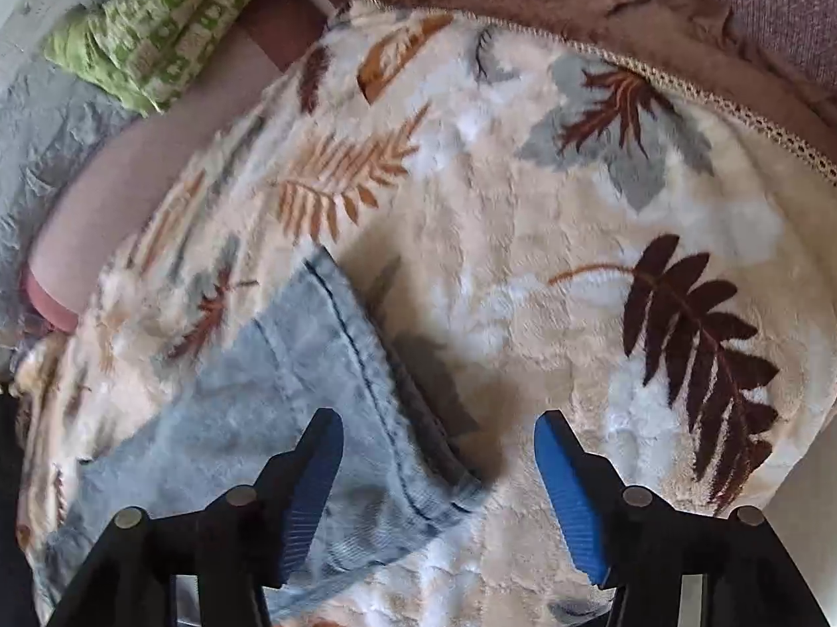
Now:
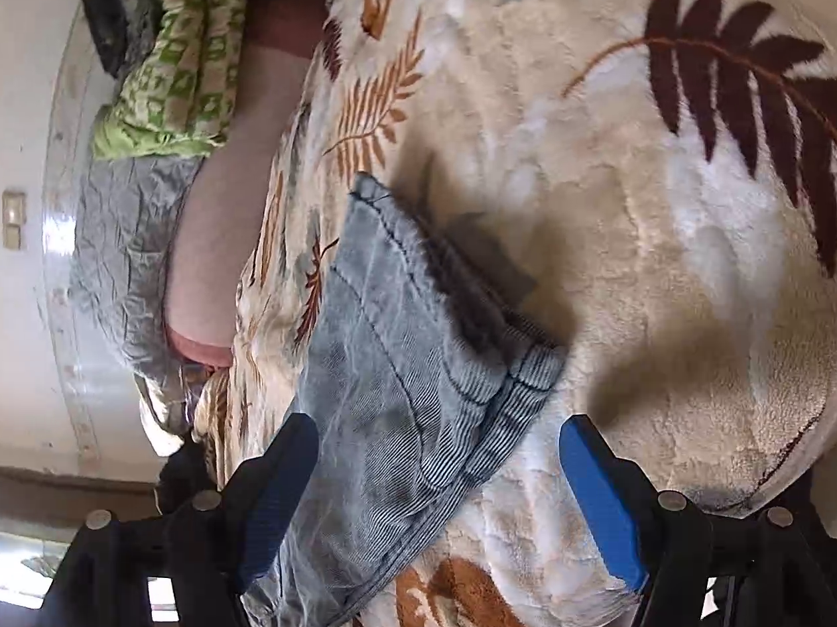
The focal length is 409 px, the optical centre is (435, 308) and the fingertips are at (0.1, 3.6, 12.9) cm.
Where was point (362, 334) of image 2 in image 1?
[268, 398]
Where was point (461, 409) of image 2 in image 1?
[408, 519]
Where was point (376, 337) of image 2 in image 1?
[289, 410]
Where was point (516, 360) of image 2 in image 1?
[456, 487]
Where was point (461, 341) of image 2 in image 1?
[424, 467]
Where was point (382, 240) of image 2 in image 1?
[328, 326]
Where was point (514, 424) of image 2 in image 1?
[433, 532]
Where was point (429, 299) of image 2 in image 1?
[388, 416]
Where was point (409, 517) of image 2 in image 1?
[306, 586]
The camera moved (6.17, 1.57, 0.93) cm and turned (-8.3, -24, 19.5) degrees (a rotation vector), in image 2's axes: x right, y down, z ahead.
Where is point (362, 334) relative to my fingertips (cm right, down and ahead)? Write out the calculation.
Match in image 1: (268, 398)
Lens distortion: small
Without the rotation = (268, 398) rotated by (8.3, 24, -19.5) degrees = (473, 352)
Parallax in x = 473 - 362 = 111 px
Pixels from centre = 473 - 435 = 38 px
Depth = (focal length · move right - pixels from centre · move ahead) / parallax = (409 · 6.17 - 38 · 0.93) / 111 = (2523.53 - 35.34) / 111 = 2488.19 / 111 = 22.4 cm
Right of the camera = (x - centre x) · depth / focal length = (362 - 435) · 22.4 / 409 = -4.0 cm
Down from the camera = (y - centre y) · depth / focal length = (334 - 308) · 22.4 / 409 = 1.4 cm
From the fingertips = (right, down, depth) - fingertips = (-4.0, 1.4, 22.4) - (0.1, 3.6, 12.9) = (-4.1, -2.2, 9.5) cm
Would closing now pinch that exact spot? no
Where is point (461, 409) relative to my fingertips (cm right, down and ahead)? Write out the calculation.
Match in image 1: (408, 519)
Lens distortion: large, but it has little effect on this depth
Without the rotation = (408, 519) rotated by (8.3, 24, -19.5) degrees = (646, 432)
Parallax in x = 646 - 461 = 185 px
Pixels from centre = 646 - 435 = 211 px
Depth = (focal length · move right - pixels from centre · move ahead) / parallax = (409 · 6.17 - 211 · 0.93) / 185 = (2523.53 - 196.23) / 185 = 2327.3 / 185 = 12.6 cm
Right of the camera = (x - centre x) · depth / focal length = (461 - 435) · 12.6 / 409 = 0.8 cm
Down from the camera = (y - centre y) · depth / focal length = (409 - 308) · 12.6 / 409 = 3.1 cm
From the fingertips = (right, down, depth) - fingertips = (0.8, 3.1, 12.6) - (0.1, 3.6, 12.9) = (0.7, -0.5, -0.3) cm
Would closing now pinch that exact spot? yes
